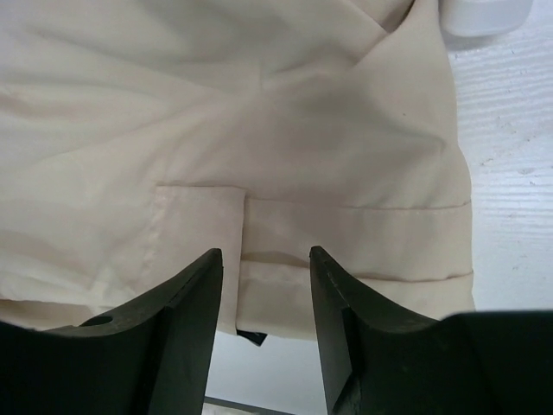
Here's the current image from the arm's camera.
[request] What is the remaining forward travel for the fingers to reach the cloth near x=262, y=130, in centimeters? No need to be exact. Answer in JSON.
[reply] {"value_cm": 6}
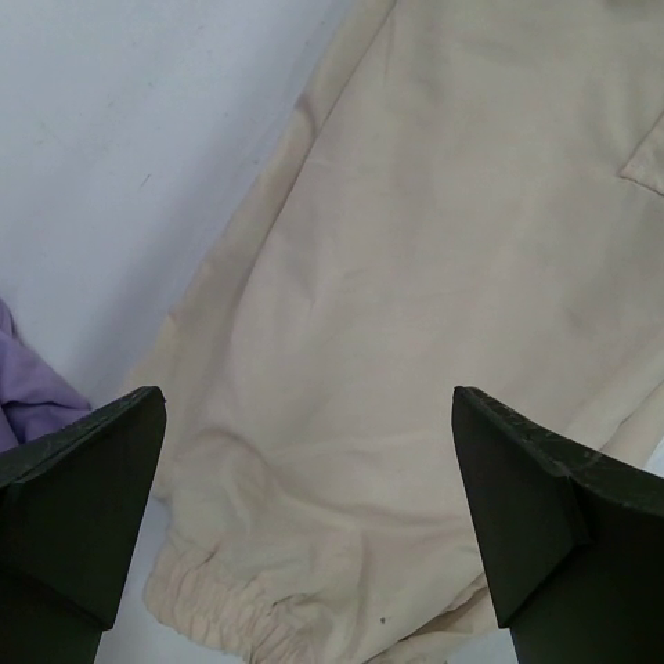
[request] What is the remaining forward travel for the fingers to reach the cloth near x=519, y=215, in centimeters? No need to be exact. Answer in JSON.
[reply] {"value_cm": 14}
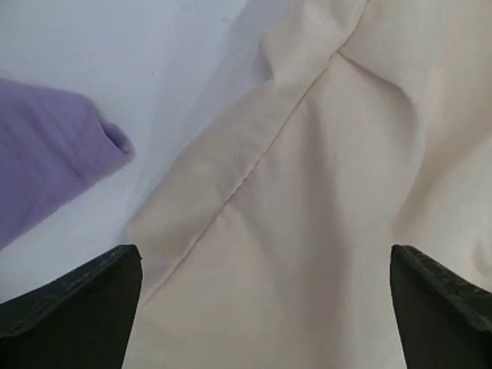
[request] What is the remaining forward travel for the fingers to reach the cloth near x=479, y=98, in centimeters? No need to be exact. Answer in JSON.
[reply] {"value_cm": 11}
